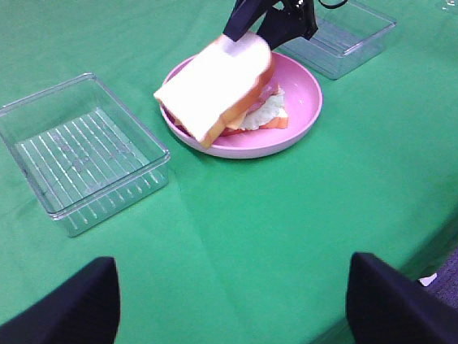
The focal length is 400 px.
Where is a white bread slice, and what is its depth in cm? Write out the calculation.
Location: (219, 84)
Edges: (180, 121), (264, 41)
Span in pixels = √((264 − 180)² + (121 − 41)²) = 116 px
True span ≈ 13.0 cm
Depth = focal length × true span / span in pixels = 400 × 13.0 / 116 = 44.8 cm
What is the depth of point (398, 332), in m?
0.090
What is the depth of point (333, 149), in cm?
50.0
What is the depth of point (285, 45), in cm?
62.9
